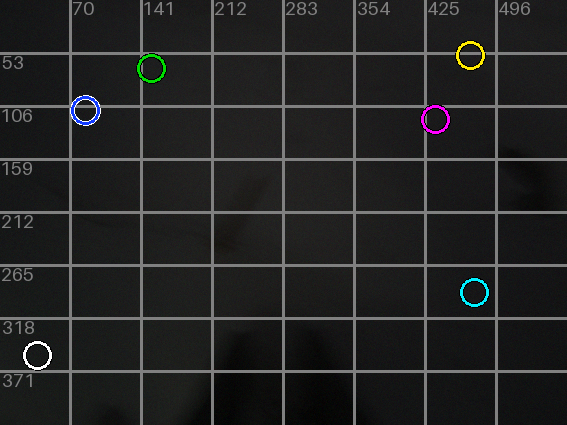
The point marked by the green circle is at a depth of 13 cm.
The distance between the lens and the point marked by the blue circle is 13 cm.
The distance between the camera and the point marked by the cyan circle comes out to 10 cm.
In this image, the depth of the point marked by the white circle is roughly 10 cm.
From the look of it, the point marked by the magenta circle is 12 cm from the camera.
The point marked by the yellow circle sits 13 cm from the camera.
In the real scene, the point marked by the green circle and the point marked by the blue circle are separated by 4 cm, point to point.
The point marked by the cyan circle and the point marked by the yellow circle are 11 cm apart.
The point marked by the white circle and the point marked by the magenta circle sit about 21 cm from each other.
